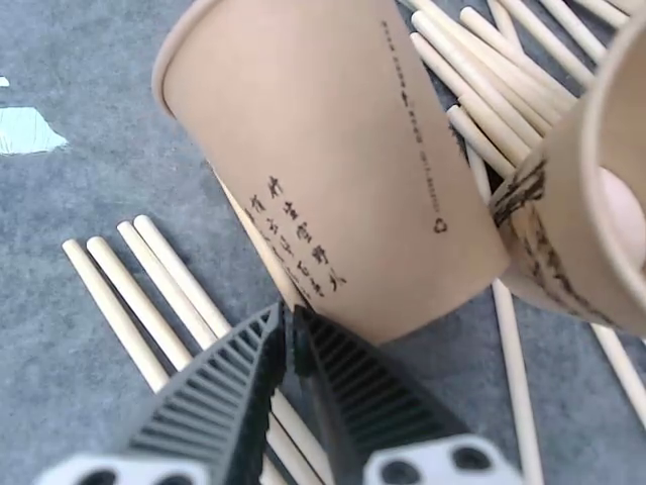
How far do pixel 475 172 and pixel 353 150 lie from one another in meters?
0.09

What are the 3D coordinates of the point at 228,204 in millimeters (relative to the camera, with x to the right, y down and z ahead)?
(-33, -14, 161)

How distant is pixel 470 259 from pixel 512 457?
0.08 m

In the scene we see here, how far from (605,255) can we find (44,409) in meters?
0.15

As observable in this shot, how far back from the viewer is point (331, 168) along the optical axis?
0.338ft

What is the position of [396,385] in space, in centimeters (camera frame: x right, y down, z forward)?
(1.5, 2.9, 9.3)

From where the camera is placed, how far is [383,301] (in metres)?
0.11

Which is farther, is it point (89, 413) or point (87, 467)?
point (89, 413)

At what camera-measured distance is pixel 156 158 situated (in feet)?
0.53

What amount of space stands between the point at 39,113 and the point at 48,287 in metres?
0.06

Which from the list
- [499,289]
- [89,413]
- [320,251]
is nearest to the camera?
[320,251]

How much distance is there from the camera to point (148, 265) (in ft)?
0.48

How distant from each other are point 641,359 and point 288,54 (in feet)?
0.52

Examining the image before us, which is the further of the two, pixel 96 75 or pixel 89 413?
pixel 96 75

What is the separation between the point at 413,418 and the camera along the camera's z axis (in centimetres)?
8.3

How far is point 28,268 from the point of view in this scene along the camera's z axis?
149 millimetres

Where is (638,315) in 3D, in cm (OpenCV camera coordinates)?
(5.2, 1.2, 7.4)

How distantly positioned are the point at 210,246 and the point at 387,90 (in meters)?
0.08

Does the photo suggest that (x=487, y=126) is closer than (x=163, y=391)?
No

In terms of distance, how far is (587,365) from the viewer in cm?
15.8

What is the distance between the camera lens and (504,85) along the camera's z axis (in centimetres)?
17.7

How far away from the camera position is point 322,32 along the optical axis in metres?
0.10

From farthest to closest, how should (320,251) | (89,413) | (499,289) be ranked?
(499,289)
(89,413)
(320,251)
